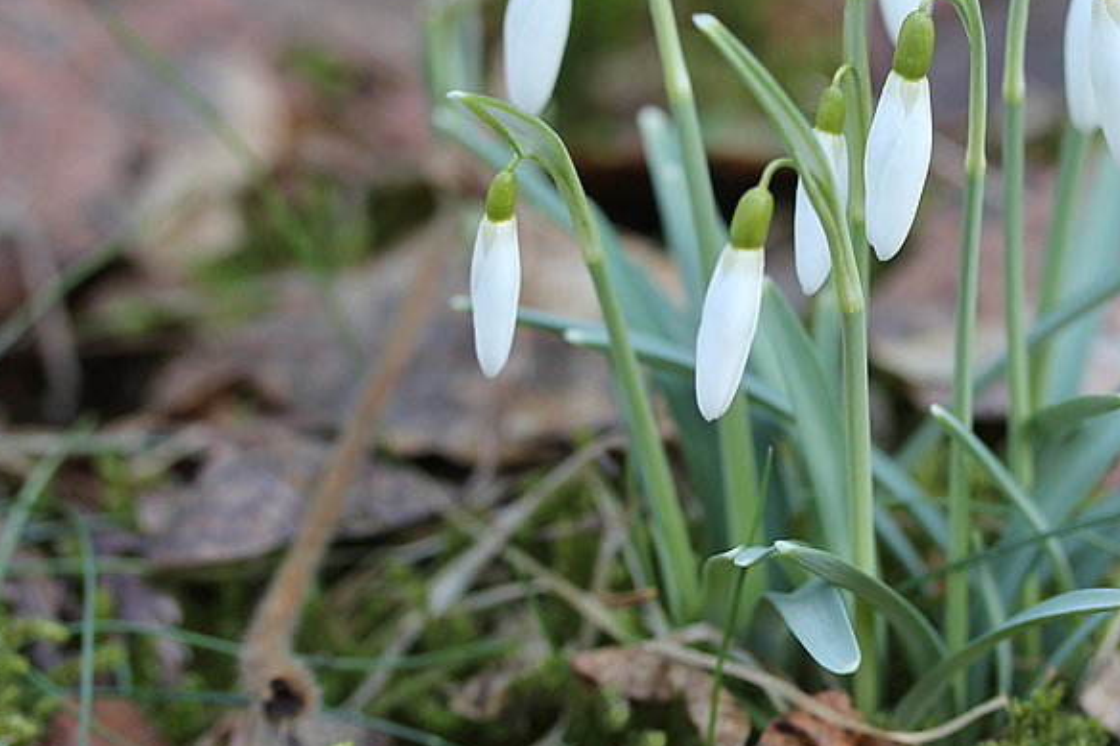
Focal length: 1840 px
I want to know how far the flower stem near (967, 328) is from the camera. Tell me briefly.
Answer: Looking through the camera, the flower stem near (967, 328) is about 27.7 centimeters away.
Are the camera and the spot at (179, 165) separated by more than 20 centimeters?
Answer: Yes.
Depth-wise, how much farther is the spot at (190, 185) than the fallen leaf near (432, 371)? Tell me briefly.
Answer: The range offset of the spot at (190, 185) beyond the fallen leaf near (432, 371) is 8.8 centimeters.
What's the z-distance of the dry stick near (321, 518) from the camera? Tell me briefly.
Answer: In this image, the depth of the dry stick near (321, 518) is roughly 33.3 centimeters.
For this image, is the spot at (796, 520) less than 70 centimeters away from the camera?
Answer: Yes.
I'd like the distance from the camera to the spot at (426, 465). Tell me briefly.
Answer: Measured from the camera, the spot at (426, 465) is 36.6 centimeters away.
